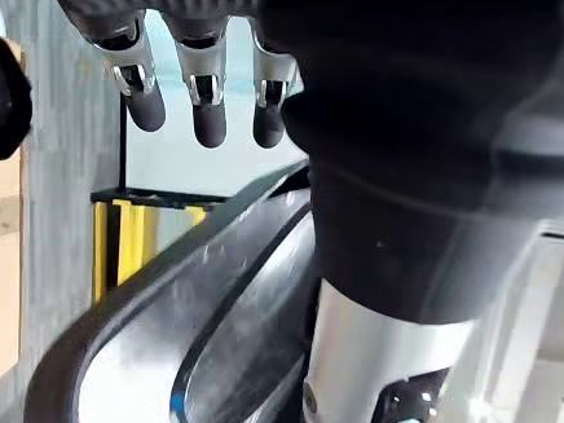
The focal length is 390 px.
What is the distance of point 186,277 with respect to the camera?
0.418ft

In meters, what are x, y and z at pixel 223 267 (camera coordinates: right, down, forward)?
(-0.021, 0.020, 0.141)

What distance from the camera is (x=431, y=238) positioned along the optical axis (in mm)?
65

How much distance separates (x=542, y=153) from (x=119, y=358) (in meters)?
0.107

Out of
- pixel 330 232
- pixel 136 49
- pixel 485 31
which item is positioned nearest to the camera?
pixel 485 31

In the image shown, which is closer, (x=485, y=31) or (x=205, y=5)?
(x=485, y=31)

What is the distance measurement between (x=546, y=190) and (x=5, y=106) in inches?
18.79

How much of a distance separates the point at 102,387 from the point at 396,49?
10.4 cm

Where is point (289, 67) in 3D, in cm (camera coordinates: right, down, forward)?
(0.2, -5.3, 14.3)

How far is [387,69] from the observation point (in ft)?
0.182

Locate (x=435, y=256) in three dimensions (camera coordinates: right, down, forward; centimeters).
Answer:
(2.6, 0.8, 6.7)

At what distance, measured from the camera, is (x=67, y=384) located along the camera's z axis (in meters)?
0.098

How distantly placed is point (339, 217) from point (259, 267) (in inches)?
3.82

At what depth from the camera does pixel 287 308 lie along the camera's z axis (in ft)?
0.589

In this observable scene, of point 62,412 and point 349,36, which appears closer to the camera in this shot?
point 349,36

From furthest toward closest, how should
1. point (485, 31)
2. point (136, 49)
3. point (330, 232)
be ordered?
point (136, 49) > point (330, 232) > point (485, 31)

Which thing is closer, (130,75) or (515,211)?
(515,211)

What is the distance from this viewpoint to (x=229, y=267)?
0.145m

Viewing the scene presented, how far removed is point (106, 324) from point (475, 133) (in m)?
0.099

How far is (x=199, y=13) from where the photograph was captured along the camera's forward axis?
0.295 feet

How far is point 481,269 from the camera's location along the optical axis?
7.0 cm

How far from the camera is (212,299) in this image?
0.461 ft
